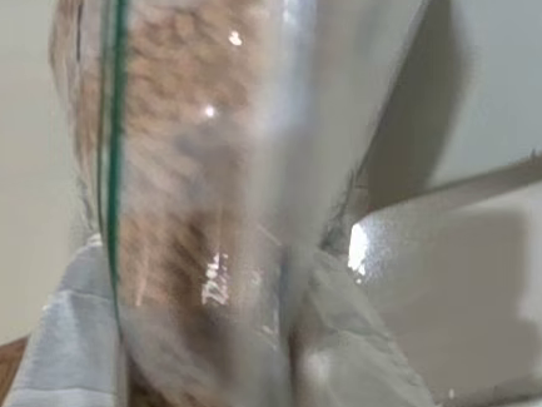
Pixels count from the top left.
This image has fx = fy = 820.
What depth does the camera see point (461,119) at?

31 cm

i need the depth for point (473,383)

53 cm

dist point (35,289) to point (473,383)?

29 cm

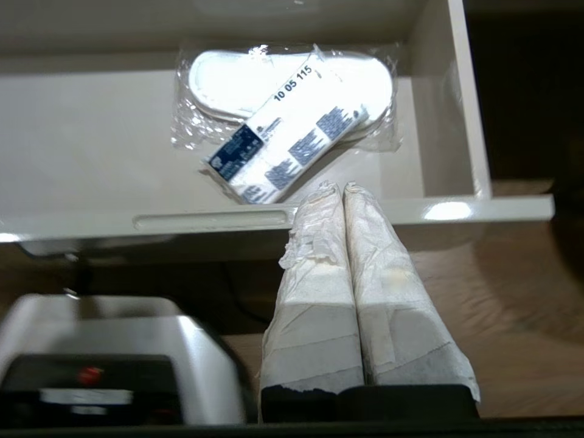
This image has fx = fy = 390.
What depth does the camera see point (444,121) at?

44 cm

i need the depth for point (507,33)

100 cm

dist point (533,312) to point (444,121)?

67 cm

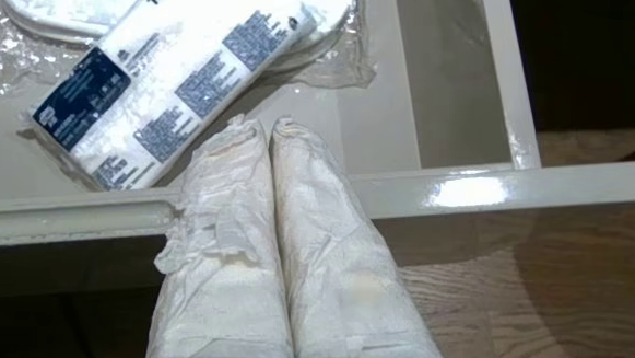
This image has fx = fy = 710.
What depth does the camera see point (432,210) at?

33 cm

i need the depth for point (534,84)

102 cm

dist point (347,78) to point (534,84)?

54 cm

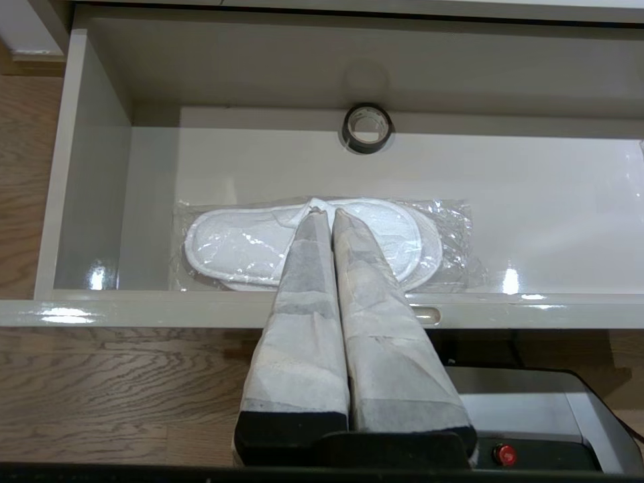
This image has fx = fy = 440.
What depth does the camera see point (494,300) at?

37 cm

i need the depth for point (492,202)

60 cm

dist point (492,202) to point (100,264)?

49 cm

